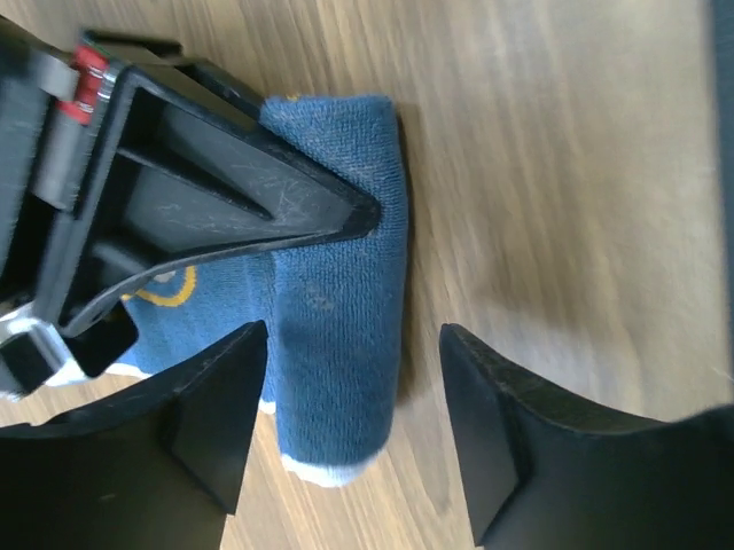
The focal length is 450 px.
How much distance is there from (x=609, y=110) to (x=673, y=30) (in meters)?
0.023

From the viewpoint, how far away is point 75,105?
0.122 meters

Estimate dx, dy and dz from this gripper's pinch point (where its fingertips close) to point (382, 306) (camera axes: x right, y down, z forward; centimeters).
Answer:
(1.0, -0.7, 0.9)

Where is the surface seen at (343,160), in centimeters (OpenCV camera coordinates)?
(-0.9, -3.8, 14.3)

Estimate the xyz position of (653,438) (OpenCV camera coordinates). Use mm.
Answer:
(27, 15, 43)

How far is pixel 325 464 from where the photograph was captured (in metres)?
0.164

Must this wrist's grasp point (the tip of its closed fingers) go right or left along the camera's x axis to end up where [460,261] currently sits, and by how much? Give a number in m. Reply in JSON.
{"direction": "right", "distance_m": 0.039}

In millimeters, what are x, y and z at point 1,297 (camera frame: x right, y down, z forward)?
(-122, 5, 147)

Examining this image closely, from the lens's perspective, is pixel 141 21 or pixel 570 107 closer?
pixel 570 107

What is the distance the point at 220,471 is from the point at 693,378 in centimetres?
14.2

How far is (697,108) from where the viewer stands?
0.386ft

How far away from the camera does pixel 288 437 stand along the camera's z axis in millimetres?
168

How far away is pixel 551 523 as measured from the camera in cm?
6.7

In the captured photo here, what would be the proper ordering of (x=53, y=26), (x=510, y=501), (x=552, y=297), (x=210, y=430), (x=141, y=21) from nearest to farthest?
(x=510, y=501) < (x=210, y=430) < (x=552, y=297) < (x=141, y=21) < (x=53, y=26)

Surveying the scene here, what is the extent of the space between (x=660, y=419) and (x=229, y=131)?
0.166 m

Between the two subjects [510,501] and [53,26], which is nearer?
[510,501]

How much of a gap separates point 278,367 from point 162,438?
3.70 inches

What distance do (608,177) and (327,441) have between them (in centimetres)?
12.8

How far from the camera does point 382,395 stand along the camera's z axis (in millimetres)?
167

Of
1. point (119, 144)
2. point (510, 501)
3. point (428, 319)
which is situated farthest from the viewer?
point (428, 319)

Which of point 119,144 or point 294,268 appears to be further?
point 294,268

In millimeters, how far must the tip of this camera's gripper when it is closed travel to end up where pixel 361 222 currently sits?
36

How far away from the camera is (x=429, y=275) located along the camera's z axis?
171 mm

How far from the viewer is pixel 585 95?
12.9cm

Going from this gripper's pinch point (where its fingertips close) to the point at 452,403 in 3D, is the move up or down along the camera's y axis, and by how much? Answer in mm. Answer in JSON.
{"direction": "down", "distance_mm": 20}

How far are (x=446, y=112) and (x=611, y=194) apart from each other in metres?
0.058

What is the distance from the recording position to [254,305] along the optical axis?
0.207 m
